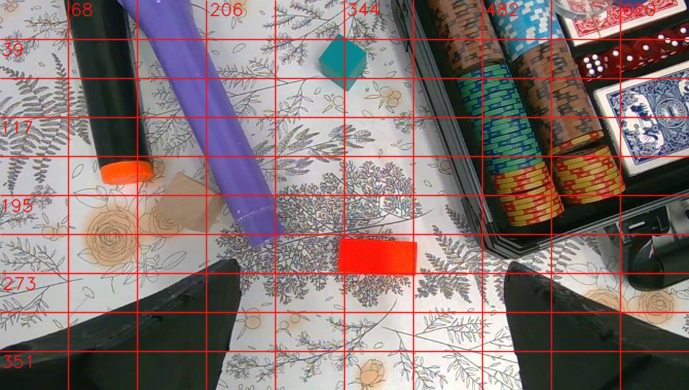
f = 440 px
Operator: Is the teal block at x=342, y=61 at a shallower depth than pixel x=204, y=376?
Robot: No
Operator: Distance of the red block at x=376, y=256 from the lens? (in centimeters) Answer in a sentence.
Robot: Looking through the camera, the red block at x=376, y=256 is about 30.5 cm away.
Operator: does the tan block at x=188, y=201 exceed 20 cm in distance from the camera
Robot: Yes
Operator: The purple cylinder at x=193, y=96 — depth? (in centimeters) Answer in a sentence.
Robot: The purple cylinder at x=193, y=96 appears at a camera distance of 31.2 cm.
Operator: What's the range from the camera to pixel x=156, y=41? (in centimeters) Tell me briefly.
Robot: Pixel x=156, y=41 is at a depth of 31.5 cm.
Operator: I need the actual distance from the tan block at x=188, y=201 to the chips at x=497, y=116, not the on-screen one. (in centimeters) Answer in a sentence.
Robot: The estimated distance from the chips at x=497, y=116 to the tan block at x=188, y=201 is 21.2 cm.
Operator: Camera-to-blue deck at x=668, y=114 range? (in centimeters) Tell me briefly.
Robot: The blue deck at x=668, y=114 sits 29.8 cm from the camera.
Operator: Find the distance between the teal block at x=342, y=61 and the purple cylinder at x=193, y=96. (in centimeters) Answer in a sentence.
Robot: The 3D distance between the teal block at x=342, y=61 and the purple cylinder at x=193, y=96 comes to 10.6 cm.
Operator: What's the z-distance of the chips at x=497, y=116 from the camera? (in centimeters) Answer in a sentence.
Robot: The range from the camera to the chips at x=497, y=116 is 28.6 cm.
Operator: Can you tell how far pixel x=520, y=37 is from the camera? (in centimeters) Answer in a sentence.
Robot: From the viewpoint of this photo, pixel x=520, y=37 is 29.7 cm away.
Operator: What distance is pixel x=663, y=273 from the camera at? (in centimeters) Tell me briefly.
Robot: The distance from the camera to pixel x=663, y=273 is 28.7 cm.
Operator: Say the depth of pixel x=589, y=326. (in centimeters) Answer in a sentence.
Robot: The estimated depth of pixel x=589, y=326 from the camera is 8.5 cm.
